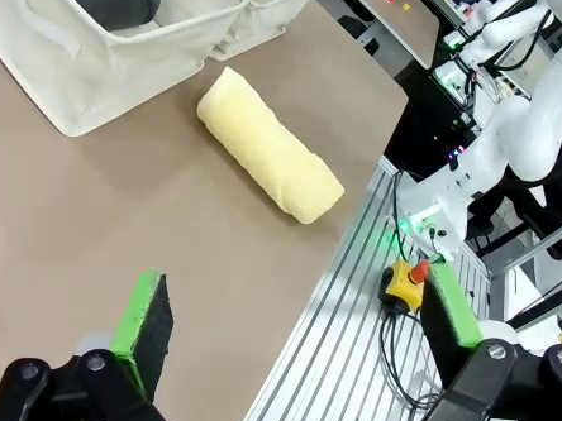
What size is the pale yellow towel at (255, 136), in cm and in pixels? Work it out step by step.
Physical size ≈ 20.7 cm
Edges: (210, 89), (326, 210)
Apparent size = sqrt((326 - 210)^2 + (210 - 89)^2) = 168 px
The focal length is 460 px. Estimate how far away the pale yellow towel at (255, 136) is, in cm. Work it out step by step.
Depth = focal length * physical size / apparent size = 460 * 20.7 / 168 = 56.7 cm
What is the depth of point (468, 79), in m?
2.10
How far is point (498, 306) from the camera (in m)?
1.13
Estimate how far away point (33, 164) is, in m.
0.40
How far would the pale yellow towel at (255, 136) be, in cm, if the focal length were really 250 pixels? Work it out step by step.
Depth = focal length * physical size / apparent size = 250 * 20.7 / 168 = 30.8 cm
